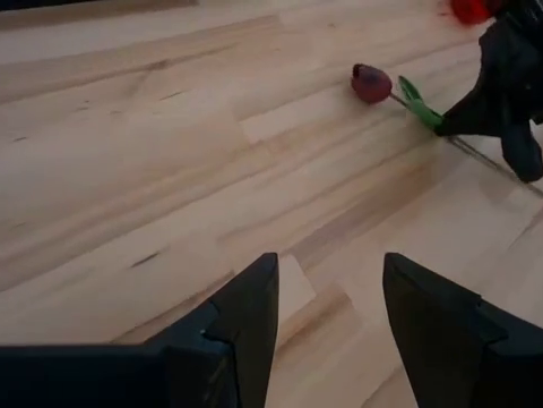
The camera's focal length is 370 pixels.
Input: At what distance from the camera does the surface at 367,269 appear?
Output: 32.9 centimeters
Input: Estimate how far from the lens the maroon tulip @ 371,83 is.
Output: 37.2 centimeters
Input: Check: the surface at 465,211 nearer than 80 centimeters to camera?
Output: Yes
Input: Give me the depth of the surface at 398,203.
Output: 36.9 centimeters
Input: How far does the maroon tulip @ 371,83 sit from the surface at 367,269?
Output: 19.0 centimeters
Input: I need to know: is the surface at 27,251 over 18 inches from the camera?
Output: No
